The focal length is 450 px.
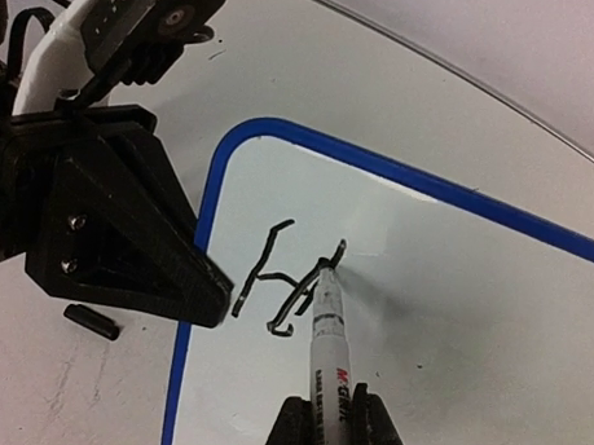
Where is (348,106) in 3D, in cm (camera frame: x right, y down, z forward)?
(5.3, -11.9, 44.6)

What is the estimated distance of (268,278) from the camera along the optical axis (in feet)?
0.513

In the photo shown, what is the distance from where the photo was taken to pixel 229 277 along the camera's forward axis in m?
0.162

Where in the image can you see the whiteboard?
[520,320]

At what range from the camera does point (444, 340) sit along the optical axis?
0.139 m

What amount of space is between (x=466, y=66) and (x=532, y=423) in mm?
495

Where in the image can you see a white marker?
(330, 352)

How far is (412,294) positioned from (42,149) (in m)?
0.134

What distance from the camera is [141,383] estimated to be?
27.0cm

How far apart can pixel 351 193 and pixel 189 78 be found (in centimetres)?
37.7

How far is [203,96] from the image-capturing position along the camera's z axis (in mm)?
441

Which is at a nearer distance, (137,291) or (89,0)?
(89,0)

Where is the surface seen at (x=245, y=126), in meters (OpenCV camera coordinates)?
(-0.017, -0.031, 0.144)

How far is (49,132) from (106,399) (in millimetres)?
191

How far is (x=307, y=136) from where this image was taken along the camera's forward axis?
13.7 centimetres

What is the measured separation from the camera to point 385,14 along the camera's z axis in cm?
56.6

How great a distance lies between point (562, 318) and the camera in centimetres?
12.2

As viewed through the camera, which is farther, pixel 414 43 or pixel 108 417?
pixel 414 43
